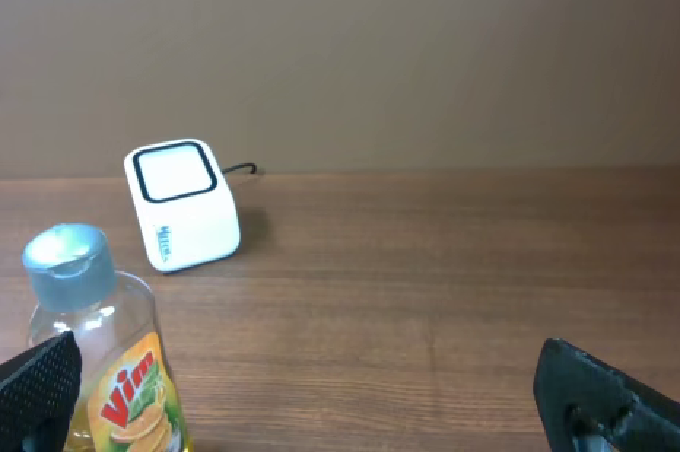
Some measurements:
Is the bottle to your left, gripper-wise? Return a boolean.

true

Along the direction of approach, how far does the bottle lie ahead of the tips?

8.2 cm

